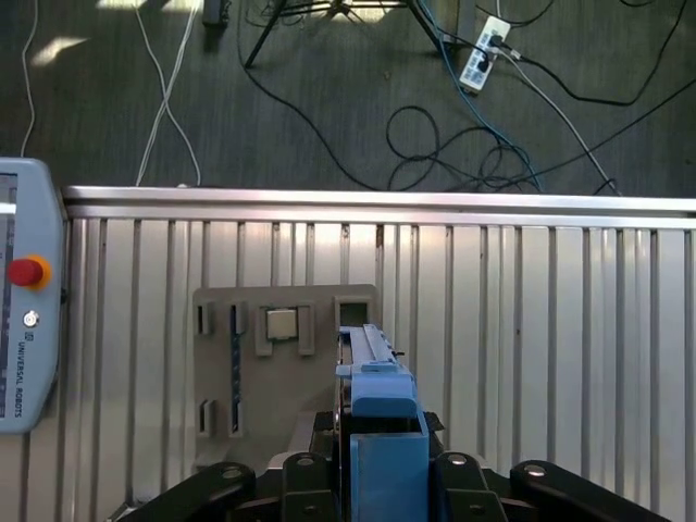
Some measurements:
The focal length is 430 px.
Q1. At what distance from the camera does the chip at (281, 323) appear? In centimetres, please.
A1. Around 47.3 cm.

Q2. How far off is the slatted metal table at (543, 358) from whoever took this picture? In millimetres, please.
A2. Around 493 mm.

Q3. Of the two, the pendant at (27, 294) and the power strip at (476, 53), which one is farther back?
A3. The power strip.

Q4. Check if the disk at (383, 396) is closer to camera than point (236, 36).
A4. Yes.

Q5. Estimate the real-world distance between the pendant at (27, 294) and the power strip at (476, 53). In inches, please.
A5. Around 53.0 in.

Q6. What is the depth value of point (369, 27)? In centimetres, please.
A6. Around 135.8 cm.

